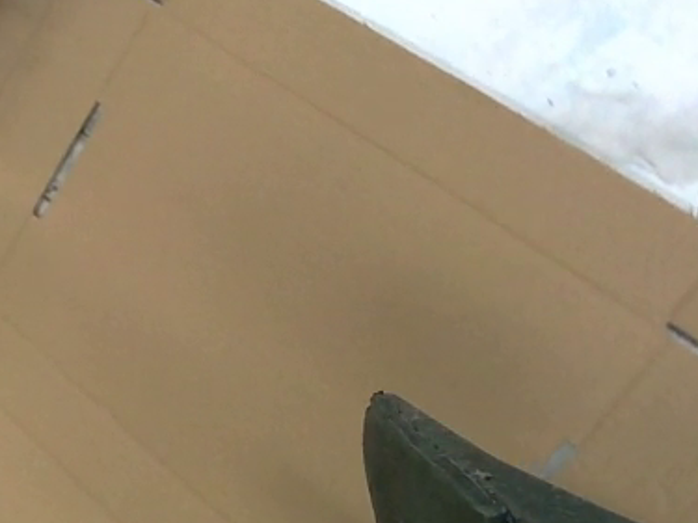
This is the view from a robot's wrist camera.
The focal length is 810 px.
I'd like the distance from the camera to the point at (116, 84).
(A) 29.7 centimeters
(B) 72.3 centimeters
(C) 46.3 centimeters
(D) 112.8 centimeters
A
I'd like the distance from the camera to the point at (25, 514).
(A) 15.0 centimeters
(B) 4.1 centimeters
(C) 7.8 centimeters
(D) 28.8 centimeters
D
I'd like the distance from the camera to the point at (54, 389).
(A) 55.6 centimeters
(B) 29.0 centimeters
B
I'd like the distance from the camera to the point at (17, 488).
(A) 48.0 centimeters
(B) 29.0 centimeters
B
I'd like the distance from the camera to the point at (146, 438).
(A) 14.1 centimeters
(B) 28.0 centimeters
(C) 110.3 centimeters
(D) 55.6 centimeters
B
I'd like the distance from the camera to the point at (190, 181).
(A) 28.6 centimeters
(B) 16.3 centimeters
A
